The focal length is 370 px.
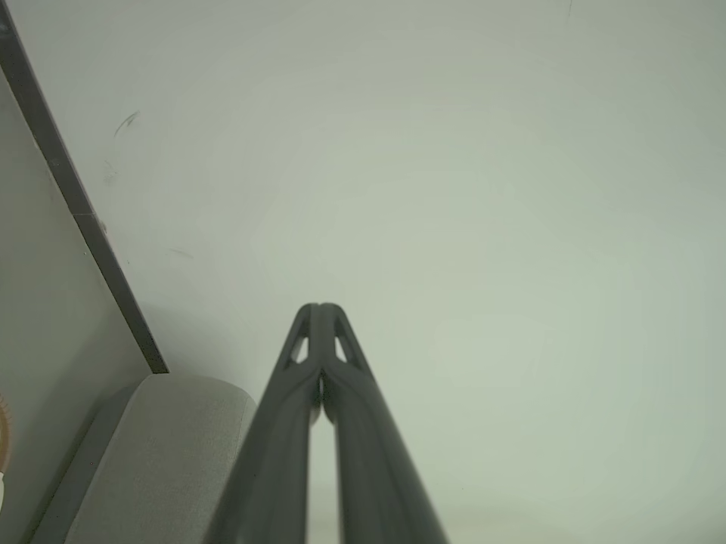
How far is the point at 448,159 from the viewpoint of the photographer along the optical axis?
700 millimetres

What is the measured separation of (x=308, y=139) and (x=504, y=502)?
4.454ft

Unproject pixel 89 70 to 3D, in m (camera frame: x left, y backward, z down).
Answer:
(0.435, -0.541, -0.325)

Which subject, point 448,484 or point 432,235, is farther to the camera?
point 448,484

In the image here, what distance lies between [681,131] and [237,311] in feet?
2.963

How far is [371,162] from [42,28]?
56.3 cm

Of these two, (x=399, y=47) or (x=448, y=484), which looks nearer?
(x=399, y=47)

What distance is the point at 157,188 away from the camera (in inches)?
25.33

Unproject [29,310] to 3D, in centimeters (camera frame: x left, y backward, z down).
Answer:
(61.1, -59.4, 7.0)

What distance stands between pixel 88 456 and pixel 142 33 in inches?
29.21

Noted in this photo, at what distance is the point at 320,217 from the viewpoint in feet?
2.361

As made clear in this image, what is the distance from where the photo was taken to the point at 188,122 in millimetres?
603

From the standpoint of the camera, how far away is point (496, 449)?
112.1 centimetres

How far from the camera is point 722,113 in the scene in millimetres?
696

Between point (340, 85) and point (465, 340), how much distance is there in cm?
62.4

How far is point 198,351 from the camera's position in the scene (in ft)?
2.718

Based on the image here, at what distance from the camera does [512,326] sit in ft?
2.938

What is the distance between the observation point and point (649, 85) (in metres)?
0.680

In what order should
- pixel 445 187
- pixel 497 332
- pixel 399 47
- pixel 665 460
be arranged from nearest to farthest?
1. pixel 399 47
2. pixel 445 187
3. pixel 497 332
4. pixel 665 460

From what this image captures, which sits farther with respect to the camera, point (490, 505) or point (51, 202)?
point (490, 505)

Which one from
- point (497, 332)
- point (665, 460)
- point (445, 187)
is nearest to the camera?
point (445, 187)

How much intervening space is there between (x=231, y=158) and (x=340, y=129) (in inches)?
7.90

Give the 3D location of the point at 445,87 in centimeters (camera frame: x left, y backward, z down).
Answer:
(-13.7, -64.2, -31.3)
